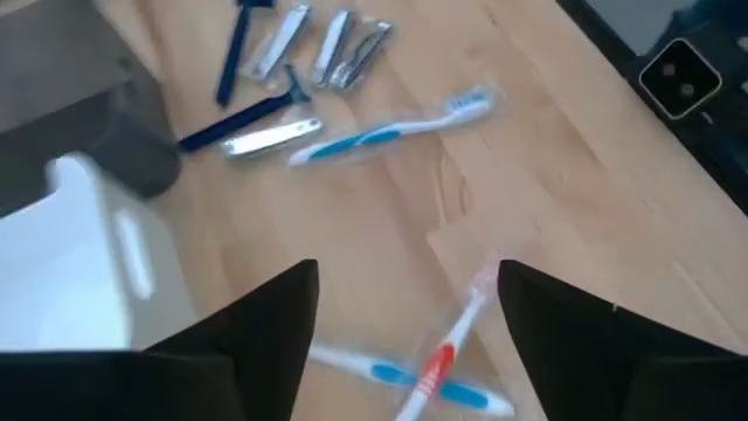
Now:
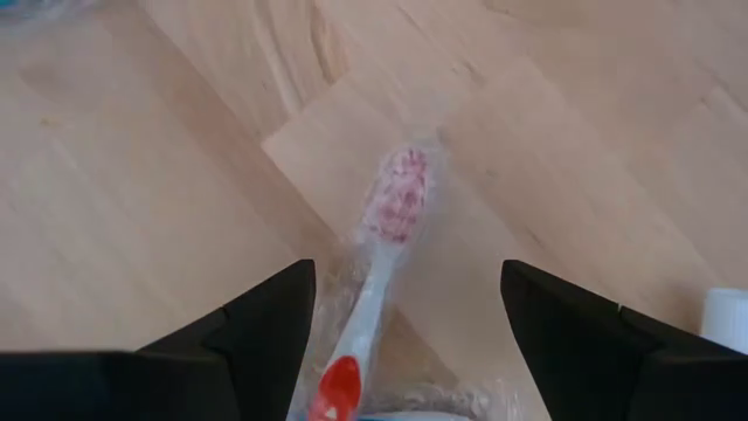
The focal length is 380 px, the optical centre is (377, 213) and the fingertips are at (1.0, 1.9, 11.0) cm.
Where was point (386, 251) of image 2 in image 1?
[478, 298]
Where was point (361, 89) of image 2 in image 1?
[479, 221]
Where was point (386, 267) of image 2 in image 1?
[476, 305]
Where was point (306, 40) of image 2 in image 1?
[456, 192]
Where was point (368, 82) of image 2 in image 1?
[483, 218]
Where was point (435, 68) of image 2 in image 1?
[517, 219]
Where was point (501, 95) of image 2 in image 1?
[549, 239]
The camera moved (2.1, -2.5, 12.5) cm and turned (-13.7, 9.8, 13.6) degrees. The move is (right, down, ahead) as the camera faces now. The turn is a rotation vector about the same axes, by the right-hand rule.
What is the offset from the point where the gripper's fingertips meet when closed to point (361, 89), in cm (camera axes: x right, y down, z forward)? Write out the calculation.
Match in image 1: (479, 221)
Lens distortion: small
With the camera's turn undone = (479, 221) rotated by (13.7, -9.8, -13.6) degrees = (402, 114)
Disparity in x = 402 - 361 = 41 px
Pixels from centre = 402 - 377 = 25 px
Depth = (focal length · move right - pixels from centre · move ahead) / disparity = (380 · 2.1 - 25 · 12.5) / 41 = (798 - 312.5) / 41 = 485.5 / 41 = 11.8 cm
Right of the camera = (x - centre x) · depth / focal length = (361 - 377) · 11.8 / 380 = -0.5 cm
Down from the camera = (y - centre y) · depth / focal length = (89 - 213) · 11.8 / 380 = -3.9 cm
Offset = (right, down, depth) - fingertips = (-0.5, -3.9, 11.8) - (1.0, 1.9, 11.0) = (-1.5, -5.8, 0.8) cm
Between the fingers? no
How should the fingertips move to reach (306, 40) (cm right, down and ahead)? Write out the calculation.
Match in image 1: (456, 192)
Lens distortion: small
With the camera's turn undone = (456, 192) rotated by (13.7, -9.8, -13.6) degrees = (374, 89)
Disparity in x = 374 - 306 = 68 px
Pixels from centre = 374 - 377 = -3 px
Depth = (focal length · move right - pixels from centre · move ahead) / disparity = (380 · 2.1 - (-3) · 12.5) / 68 = (798 - (-37.5)) / 68 = 835.5 / 68 = 12.3 cm
Right of the camera = (x - centre x) · depth / focal length = (306 - 377) · 12.3 / 380 = -2.3 cm
Down from the camera = (y - centre y) · depth / focal length = (40 - 213) · 12.3 / 380 = -5.6 cm
Offset = (right, down, depth) - fingertips = (-2.3, -5.6, 12.3) - (1.0, 1.9, 11.0) = (-3.3, -7.5, 1.3) cm
Between the fingers? no
